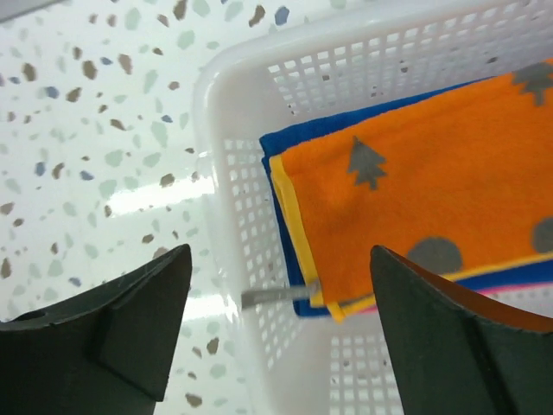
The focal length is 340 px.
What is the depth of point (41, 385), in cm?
6.0
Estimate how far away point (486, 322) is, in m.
0.069
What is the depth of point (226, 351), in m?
0.346
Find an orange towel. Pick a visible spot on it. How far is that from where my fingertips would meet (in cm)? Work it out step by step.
Where the fingertips would meet: pixel (280, 253), depth ≈ 14.9 cm
Orange towel: pixel (441, 181), depth ≈ 23.7 cm
Ahead = object depth − fingertip depth = 23.7 − 14.9 = 8.8 cm
Right of the fingertips ≈ 11.2 cm
Down from the fingertips ≈ -4.0 cm
Total distance = √(ahead² + right² + down²) = √(8.8² + 11.2² + (-4.0)²) = 14.8 cm
